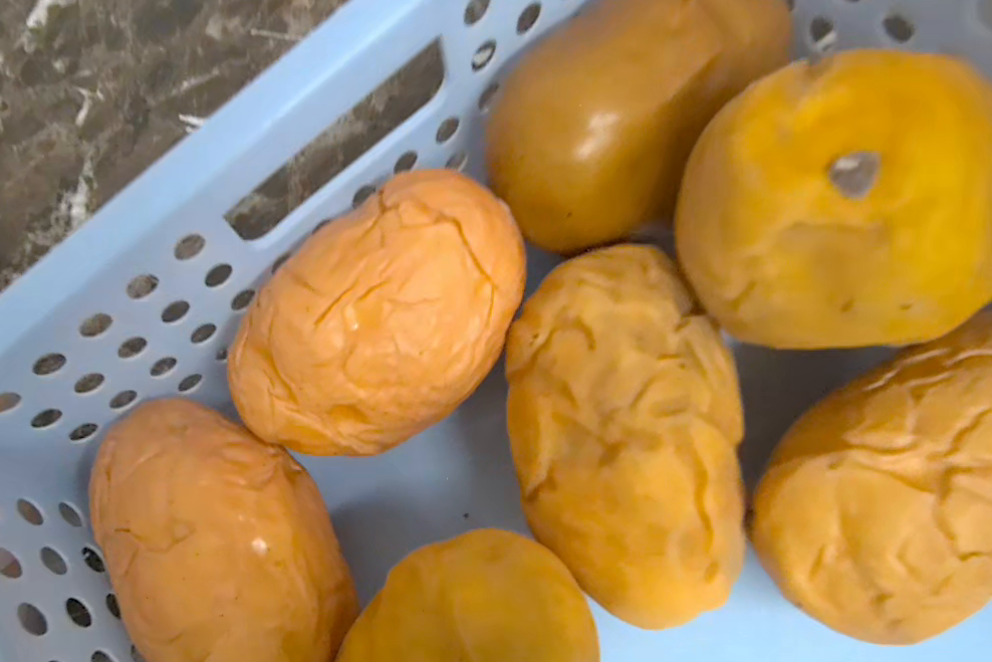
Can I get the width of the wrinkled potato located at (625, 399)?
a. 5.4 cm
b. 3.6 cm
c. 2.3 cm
a
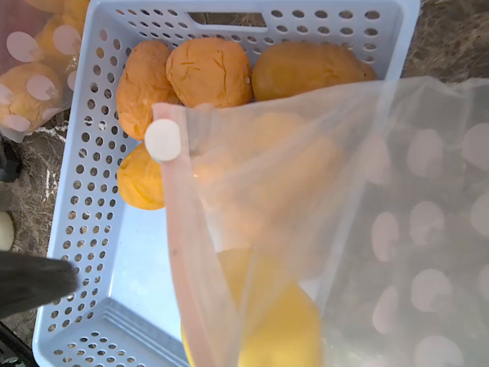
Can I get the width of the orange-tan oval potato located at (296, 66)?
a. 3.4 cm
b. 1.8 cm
a
